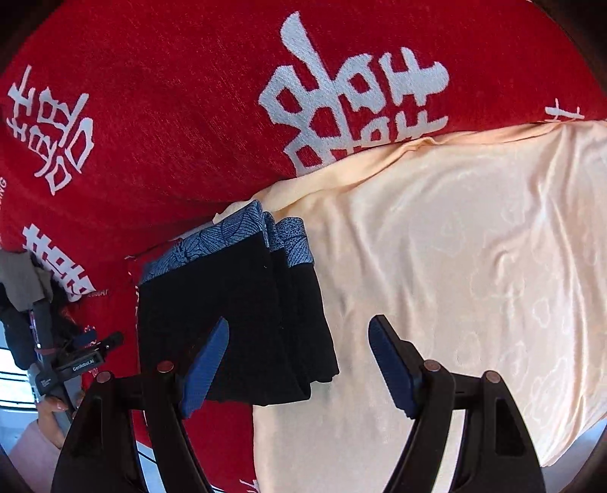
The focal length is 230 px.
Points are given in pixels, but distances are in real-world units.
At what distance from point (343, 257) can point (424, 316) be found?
0.340 ft

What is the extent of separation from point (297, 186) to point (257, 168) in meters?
0.049

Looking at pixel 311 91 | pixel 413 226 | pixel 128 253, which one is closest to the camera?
pixel 311 91

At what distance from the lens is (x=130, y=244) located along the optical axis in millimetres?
335

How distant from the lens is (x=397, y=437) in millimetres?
162

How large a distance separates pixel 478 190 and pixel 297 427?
0.330m

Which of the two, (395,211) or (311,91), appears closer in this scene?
(311,91)

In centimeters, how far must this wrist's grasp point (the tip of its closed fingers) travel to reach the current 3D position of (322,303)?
8.8

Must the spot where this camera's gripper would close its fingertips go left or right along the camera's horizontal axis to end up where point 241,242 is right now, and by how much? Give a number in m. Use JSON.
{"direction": "left", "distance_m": 0.056}

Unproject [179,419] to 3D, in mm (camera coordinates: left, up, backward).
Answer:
(36, -49, -51)

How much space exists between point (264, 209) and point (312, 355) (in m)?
0.162

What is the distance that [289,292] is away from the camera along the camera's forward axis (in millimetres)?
203

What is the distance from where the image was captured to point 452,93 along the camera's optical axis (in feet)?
0.468

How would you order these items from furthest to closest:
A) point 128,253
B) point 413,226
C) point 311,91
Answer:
point 128,253 > point 413,226 > point 311,91

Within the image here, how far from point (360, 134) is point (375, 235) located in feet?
0.346

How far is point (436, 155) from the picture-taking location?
22.3 cm

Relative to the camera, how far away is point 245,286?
0.684 feet

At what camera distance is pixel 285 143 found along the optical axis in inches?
8.29

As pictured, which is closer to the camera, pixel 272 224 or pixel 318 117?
pixel 318 117

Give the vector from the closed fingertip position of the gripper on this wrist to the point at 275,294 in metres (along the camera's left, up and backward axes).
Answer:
(0.021, 0.006, -0.066)

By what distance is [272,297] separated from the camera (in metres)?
0.195

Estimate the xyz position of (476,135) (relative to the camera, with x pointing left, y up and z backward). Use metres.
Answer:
(-0.217, 0.151, -0.194)

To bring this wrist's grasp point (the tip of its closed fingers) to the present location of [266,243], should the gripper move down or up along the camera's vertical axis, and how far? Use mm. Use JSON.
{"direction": "up", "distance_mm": 50}

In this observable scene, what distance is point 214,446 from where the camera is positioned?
0.237 m

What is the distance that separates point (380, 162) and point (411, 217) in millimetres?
75

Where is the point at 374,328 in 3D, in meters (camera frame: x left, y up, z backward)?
(-0.036, -0.033, -0.103)

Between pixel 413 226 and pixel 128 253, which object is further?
pixel 128 253
